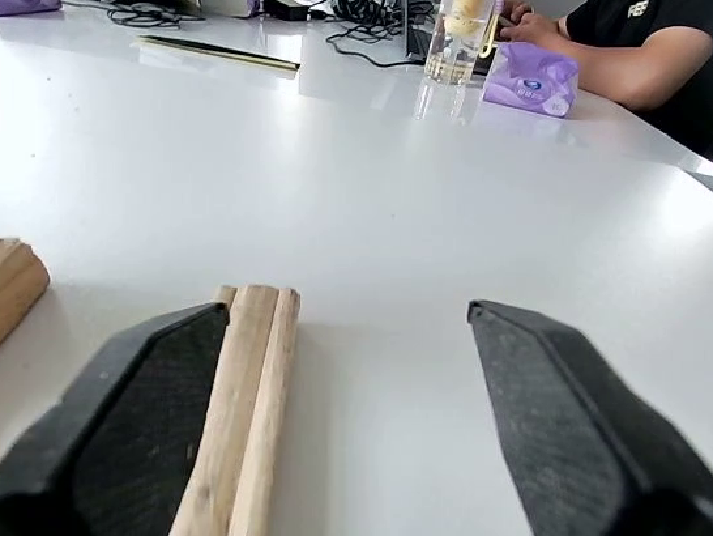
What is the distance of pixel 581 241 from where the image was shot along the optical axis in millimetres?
289

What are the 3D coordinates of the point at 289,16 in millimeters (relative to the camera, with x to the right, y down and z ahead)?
(-140, -526, 863)

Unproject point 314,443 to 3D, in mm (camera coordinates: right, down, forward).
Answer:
(-15, 62, 137)

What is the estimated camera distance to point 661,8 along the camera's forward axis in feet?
2.375

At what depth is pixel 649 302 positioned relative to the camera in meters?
0.238

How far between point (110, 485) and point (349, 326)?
0.133m

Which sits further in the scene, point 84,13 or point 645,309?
point 84,13

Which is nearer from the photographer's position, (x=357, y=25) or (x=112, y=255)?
(x=112, y=255)

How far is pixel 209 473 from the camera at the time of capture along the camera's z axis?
0.361 feet

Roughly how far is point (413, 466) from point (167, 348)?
0.326ft

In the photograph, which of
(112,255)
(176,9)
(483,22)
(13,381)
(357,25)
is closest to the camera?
(13,381)

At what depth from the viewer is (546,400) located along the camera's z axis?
0.214ft

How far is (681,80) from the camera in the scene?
0.672 meters

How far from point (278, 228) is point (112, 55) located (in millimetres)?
387

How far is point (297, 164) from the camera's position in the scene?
318 mm

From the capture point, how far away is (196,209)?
0.242 metres

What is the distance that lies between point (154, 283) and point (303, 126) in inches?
9.76

